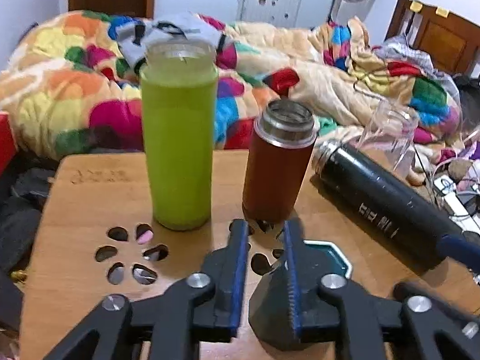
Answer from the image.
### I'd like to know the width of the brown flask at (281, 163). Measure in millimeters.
Just about 59 mm.

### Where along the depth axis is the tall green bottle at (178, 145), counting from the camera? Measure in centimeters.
Roughly 21.5 cm.

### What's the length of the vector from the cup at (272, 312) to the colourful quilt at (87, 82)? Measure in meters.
Around 0.558 m, point to point.

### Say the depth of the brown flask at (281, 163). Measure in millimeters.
It's roughly 257 mm from the lens.

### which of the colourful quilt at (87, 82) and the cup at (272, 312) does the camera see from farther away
The colourful quilt is more distant.

